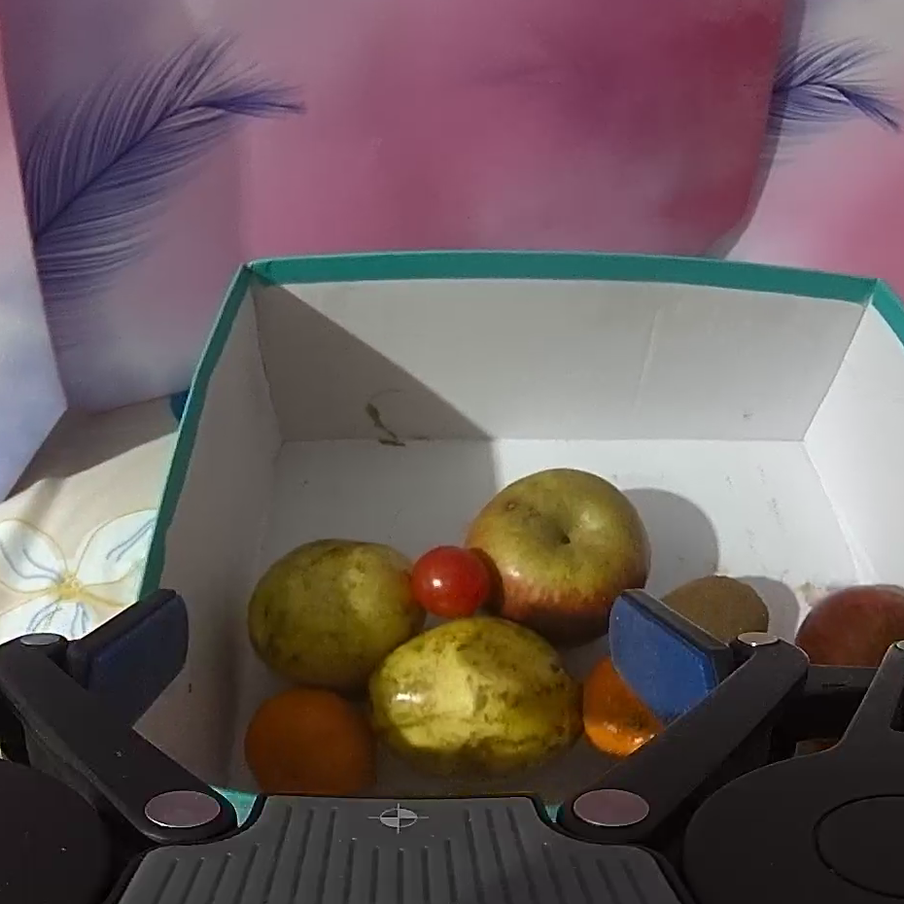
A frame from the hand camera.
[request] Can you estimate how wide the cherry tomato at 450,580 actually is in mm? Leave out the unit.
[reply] 26
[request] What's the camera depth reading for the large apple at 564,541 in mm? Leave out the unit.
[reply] 248
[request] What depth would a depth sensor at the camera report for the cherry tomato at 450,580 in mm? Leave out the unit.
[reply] 236
